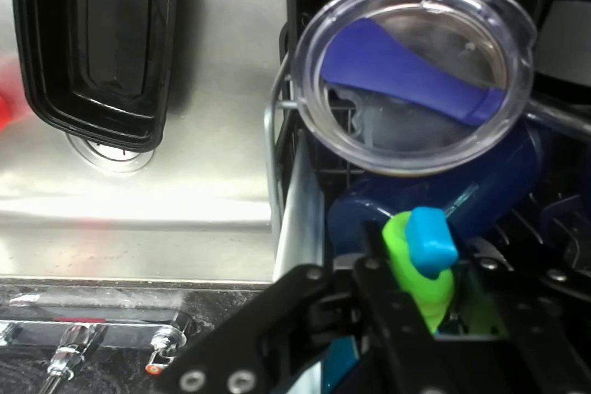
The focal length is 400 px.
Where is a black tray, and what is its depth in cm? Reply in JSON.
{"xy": [95, 42], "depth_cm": 46.4}
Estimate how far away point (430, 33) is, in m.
0.162
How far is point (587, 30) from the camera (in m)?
0.124
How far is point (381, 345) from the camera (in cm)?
8.6
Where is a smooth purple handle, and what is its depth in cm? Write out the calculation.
Location: (370, 63)
Endpoints: (329, 44), (503, 97)
Span in pixels = √((503 - 329)² + (97 - 44)²) = 182 px
Actual span ≈ 7.1 cm
Depth = focal length · actual span / span in pixels = 400 · 7.1 / 182 = 15.6 cm
